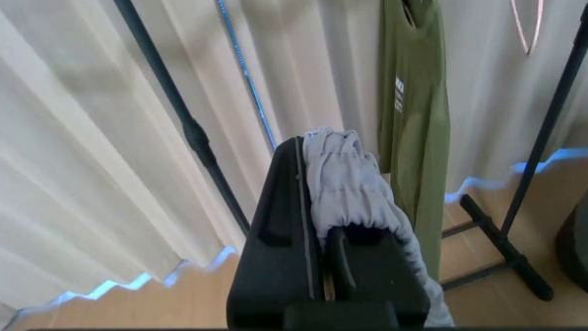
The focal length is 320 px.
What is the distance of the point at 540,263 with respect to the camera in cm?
105.6

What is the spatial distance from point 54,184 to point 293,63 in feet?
2.28

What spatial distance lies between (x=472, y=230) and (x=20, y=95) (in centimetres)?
138.1

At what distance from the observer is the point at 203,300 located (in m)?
1.15

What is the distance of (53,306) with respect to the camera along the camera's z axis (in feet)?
4.18

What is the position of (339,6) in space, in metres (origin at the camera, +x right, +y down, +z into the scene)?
(0.088, -0.312, 0.620)

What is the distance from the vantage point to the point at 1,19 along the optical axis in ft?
1.71

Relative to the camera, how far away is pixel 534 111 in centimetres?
96.0

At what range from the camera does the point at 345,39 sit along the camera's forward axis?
67.9cm

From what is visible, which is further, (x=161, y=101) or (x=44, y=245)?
(x=44, y=245)

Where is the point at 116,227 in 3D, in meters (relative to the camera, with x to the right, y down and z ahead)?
(-0.568, 0.197, 0.992)

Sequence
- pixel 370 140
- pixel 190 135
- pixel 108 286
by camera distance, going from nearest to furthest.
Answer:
pixel 190 135 → pixel 370 140 → pixel 108 286

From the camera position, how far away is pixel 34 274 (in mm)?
1119

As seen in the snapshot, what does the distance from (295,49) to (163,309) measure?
1053 mm

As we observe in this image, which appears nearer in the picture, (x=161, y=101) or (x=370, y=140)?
(x=161, y=101)

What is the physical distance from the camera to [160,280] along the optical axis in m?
1.24

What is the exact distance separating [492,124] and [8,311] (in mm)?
1961

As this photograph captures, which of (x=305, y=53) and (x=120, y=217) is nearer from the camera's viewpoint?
(x=305, y=53)

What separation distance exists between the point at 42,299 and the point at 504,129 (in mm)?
1836

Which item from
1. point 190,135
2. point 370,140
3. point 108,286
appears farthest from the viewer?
point 108,286

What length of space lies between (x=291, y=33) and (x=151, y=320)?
111.6 centimetres

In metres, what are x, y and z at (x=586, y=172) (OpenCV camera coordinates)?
(1.097, 0.028, 1.214)

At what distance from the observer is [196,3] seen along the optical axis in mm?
553
